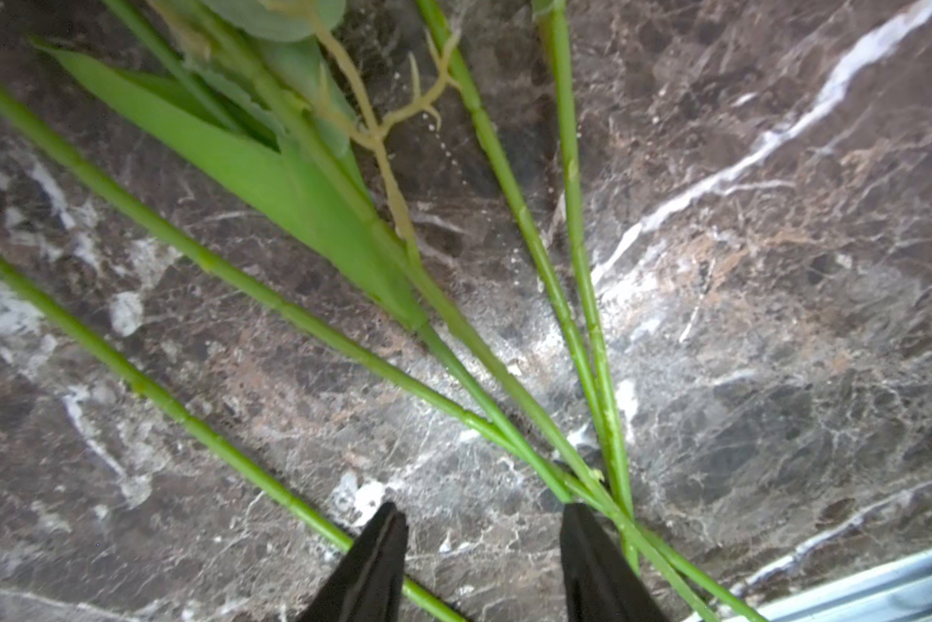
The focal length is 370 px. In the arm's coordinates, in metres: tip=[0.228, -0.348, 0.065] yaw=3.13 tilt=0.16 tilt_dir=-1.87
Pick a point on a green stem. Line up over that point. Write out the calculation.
Green stem: at (128, 375)
Going straight down, the gripper lands at: (478, 406)
Offset right in the image ≈ -0.124 m
Offset up in the image ≈ 0.018 m
Image right, in the arm's axes = (cos(yaw), sin(yaw)) = (cos(3.13), sin(3.13)) = (-1.000, 0.012)
Image up, in the arm's axes = (-sin(yaw), cos(yaw)) = (-0.012, -1.000)
Move = offset right * image right + offset up * image up = -0.124 * (-1.000, 0.012) + 0.018 * (-0.012, -1.000) = (0.124, -0.019) m
Target = tip + move = (0.228, -0.348) + (0.124, -0.019) = (0.352, -0.367) m
Length of the move = sqrt(0.124^2 + (-0.019)^2) = 0.125 m
Lined up to begin with (within 0.02 m)? 0.125 >= 0.02, so no
